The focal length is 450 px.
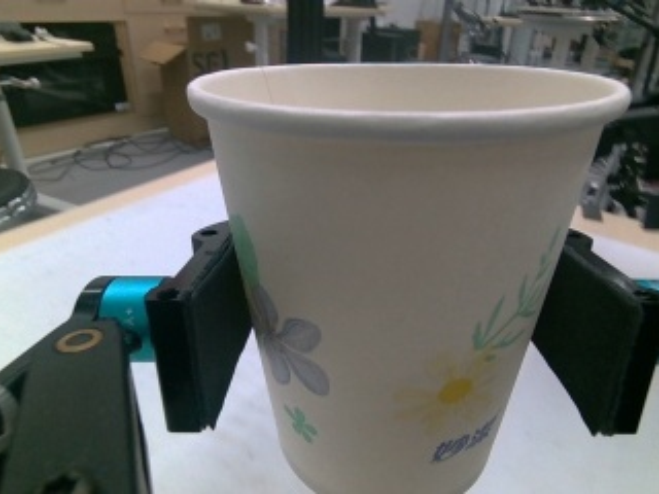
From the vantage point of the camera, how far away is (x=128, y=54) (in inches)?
93.77

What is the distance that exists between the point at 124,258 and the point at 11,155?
5.174 ft

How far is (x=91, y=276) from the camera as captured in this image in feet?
1.10

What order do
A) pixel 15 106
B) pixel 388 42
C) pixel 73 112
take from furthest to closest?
pixel 388 42 → pixel 73 112 → pixel 15 106

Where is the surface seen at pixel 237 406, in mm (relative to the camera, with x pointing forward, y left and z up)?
(237, 48, -84)

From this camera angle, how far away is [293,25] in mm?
1246

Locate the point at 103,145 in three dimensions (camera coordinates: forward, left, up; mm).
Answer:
(2393, 1193, 541)

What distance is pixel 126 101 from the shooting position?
248.3cm

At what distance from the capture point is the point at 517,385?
254mm

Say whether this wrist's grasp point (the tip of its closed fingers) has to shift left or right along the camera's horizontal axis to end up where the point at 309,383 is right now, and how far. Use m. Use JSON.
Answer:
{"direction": "left", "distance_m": 0.018}

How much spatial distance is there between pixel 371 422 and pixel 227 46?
2527 millimetres

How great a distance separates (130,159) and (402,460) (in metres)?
2.41

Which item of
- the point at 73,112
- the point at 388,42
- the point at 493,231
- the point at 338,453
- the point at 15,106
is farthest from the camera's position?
the point at 388,42

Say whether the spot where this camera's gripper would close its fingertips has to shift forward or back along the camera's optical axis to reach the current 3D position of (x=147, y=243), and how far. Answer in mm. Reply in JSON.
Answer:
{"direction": "forward", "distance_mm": 267}

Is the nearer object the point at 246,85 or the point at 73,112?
the point at 246,85

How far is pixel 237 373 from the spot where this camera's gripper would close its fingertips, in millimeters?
173

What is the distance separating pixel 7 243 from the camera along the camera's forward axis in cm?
37.5

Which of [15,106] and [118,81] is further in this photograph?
[118,81]

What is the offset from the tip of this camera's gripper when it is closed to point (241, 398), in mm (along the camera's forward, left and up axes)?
(130, 62, -76)

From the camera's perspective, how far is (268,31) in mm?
2007

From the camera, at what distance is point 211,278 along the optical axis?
0.08 m

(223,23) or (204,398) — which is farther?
(223,23)

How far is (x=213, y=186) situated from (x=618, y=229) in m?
0.43

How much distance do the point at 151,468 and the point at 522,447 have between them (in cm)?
17.8

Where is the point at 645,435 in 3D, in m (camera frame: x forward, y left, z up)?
(0.228, -0.167, -0.099)

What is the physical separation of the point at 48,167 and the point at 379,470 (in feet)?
8.00

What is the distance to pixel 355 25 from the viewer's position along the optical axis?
2.52m
